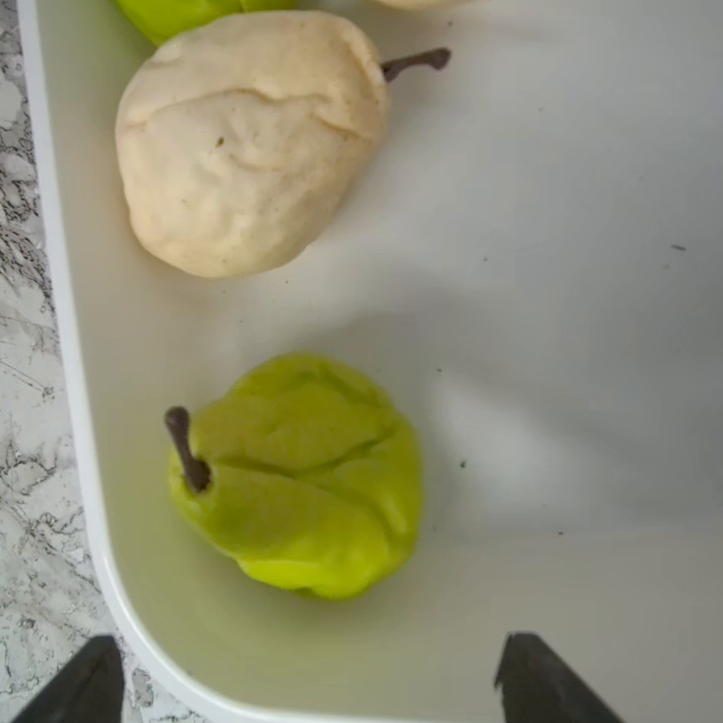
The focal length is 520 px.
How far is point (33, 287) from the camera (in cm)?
24.4
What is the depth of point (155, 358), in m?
0.17
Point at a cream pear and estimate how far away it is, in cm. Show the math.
Pixel: (248, 145)
Opposite edges: (156, 49), (351, 189)
Size in pixels = √((351 - 156)² + (189 - 49)²) = 240 px
Real size ≈ 6.7 cm
Distance from the camera = focal length × real size / size in pixels = 520 × 6.7 / 240 = 14.5 cm
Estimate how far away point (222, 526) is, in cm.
11.4
